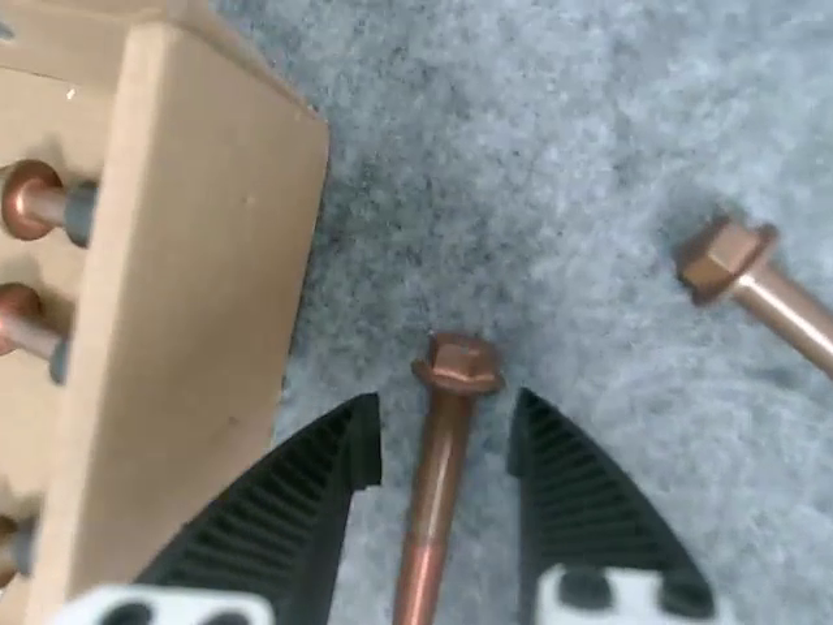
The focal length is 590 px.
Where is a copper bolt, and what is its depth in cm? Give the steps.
Pixel: (441, 495)
Endpoints: (441, 581), (460, 334)
Apparent span = √((460 − 441)² + (581 − 334)²) = 248 px
Actual span ≈ 5.4 cm
Depth = focal length × actual span ÷ apparent span = 590 × 5.4 ÷ 248 = 12.8 cm
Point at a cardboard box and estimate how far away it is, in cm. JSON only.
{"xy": [197, 261], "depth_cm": 9.5}
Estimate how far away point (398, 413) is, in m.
0.136
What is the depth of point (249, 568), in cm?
8.0
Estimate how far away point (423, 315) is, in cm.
13.3
